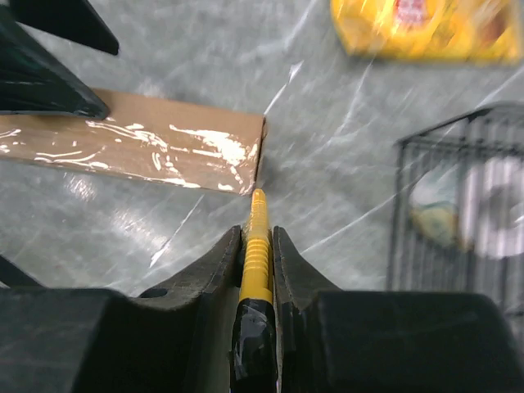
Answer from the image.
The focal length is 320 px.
Operator: A gripper heading camera-right to come level with the white roll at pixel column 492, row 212 halts here. Which error is this, stopped short or overshot?
(1) overshot
(2) stopped short
Robot: 2
Operator: Does the white roll appear somewhere other than right of the photo's centre?
(1) no
(2) yes
Robot: 1
